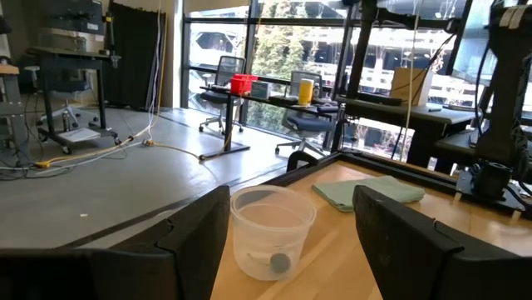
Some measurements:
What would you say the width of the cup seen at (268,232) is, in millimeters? About 89 millimeters across.
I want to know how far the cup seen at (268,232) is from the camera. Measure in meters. Estimated at 0.288 meters.
